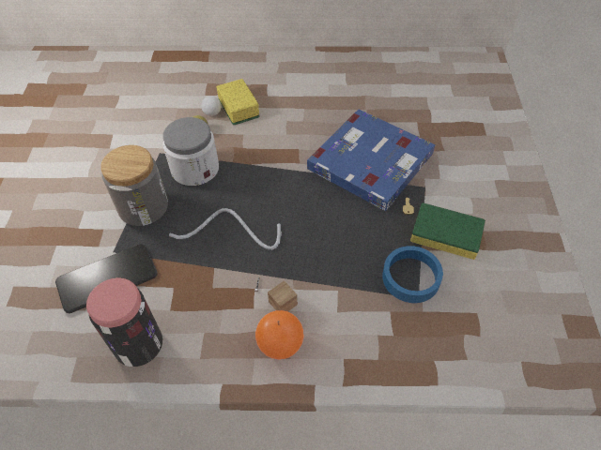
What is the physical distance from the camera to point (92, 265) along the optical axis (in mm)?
888

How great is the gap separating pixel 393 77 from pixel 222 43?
15.79 inches

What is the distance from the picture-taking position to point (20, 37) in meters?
1.249

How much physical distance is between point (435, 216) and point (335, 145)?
0.234 meters

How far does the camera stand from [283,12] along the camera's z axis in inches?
46.74

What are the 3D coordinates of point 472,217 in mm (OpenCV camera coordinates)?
(290, -13, 917)

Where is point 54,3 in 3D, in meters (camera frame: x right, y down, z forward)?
(-0.532, -0.481, 1.180)

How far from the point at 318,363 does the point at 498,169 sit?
20.16 inches

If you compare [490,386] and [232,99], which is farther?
[232,99]

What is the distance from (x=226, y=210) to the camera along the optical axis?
958 millimetres

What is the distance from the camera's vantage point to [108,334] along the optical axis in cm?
70.1

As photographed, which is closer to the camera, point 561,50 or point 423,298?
point 423,298

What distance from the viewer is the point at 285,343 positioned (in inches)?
29.65

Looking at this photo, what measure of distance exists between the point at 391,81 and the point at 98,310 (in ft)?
2.576

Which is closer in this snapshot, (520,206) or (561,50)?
(520,206)

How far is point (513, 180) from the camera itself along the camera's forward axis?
1001 millimetres

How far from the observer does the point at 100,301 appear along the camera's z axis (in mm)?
700
